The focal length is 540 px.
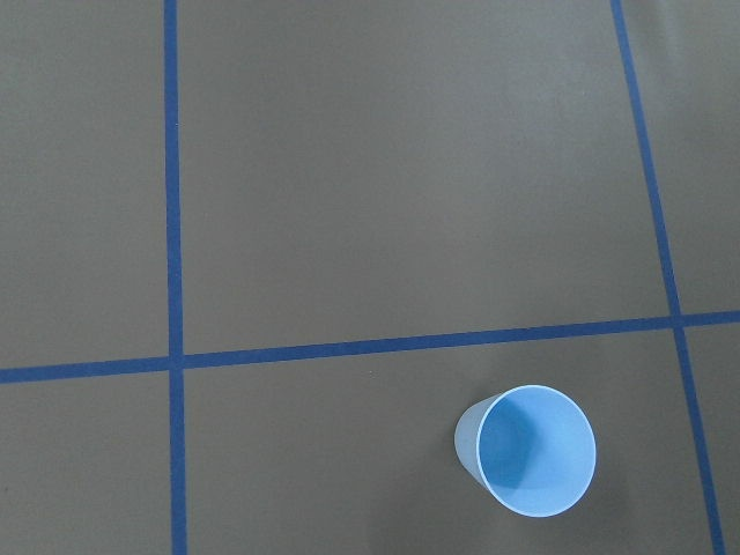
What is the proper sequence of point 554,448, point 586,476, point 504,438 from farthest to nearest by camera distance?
point 504,438, point 554,448, point 586,476

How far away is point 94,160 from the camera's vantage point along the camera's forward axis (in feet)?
1.234

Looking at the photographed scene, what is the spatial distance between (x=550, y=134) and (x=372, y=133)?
14.0cm

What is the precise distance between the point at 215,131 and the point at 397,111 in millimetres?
135

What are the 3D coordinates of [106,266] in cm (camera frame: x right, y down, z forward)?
(-18.0, -0.9, 36.7)

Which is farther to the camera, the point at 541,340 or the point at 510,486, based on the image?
the point at 541,340

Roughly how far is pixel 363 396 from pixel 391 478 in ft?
0.194

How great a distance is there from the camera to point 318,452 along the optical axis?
367mm

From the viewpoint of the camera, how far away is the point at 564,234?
0.410 metres

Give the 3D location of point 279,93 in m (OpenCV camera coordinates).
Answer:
(-0.067, -0.139, 0.399)

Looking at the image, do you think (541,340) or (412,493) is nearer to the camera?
(412,493)

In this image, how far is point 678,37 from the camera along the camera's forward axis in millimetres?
445

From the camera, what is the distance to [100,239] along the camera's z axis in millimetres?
369

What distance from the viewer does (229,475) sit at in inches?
14.10

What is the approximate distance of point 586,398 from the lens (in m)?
0.395

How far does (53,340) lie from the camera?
357 millimetres

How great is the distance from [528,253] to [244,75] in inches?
9.85

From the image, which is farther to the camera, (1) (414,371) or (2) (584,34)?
(2) (584,34)

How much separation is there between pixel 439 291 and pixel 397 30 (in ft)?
0.676

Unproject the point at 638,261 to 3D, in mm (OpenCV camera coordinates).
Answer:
(207, -14, 414)

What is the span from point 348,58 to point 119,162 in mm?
184

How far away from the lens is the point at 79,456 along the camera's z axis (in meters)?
0.348

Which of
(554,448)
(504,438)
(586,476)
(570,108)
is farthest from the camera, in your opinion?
(570,108)
